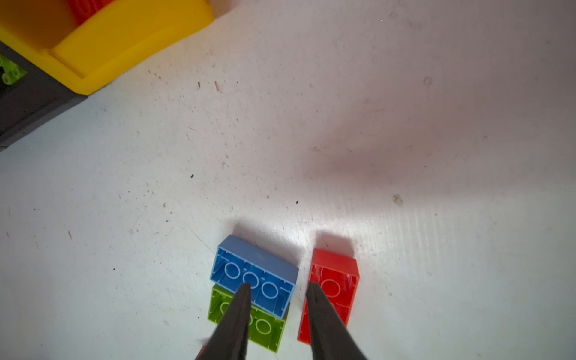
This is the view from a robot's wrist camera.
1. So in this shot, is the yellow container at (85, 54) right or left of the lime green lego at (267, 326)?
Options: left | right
left
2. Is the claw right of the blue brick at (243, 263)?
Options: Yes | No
Yes
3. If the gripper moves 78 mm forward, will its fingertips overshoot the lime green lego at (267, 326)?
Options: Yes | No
Yes
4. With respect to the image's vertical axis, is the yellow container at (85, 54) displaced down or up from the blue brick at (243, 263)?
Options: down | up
up
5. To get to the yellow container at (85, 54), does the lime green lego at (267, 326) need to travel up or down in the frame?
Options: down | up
up
